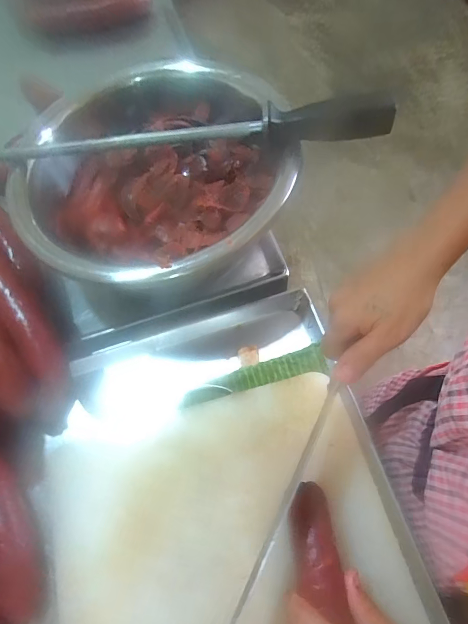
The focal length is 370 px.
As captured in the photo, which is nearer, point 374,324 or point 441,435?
point 441,435

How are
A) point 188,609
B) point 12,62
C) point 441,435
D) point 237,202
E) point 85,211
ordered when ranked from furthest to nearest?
point 12,62 > point 85,211 > point 237,202 > point 188,609 > point 441,435

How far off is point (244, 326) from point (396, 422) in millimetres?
193

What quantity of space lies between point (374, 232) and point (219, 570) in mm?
1616

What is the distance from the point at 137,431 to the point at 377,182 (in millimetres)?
1650

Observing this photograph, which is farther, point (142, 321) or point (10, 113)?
point (10, 113)

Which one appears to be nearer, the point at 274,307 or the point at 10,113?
the point at 274,307

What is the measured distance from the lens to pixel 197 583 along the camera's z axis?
289mm

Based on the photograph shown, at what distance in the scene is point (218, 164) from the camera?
410 mm

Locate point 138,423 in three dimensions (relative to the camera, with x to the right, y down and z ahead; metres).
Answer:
(-0.095, 0.114, 0.368)

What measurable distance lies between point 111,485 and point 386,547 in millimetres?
252

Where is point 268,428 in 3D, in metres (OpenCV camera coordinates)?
(0.034, 0.114, 0.349)

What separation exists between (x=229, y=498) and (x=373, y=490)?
130 mm

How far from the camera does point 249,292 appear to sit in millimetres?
431

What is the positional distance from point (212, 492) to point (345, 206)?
1599 millimetres

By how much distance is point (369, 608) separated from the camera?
0.23 m

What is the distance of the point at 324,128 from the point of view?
1.262 ft

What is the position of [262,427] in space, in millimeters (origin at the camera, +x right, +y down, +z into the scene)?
(28, 114, 349)

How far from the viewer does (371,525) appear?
0.29 m

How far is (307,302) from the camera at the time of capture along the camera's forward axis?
429 millimetres

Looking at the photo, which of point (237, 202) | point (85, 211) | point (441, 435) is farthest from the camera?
point (85, 211)

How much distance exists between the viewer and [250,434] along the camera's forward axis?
347 millimetres

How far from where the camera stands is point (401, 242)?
144.6 cm
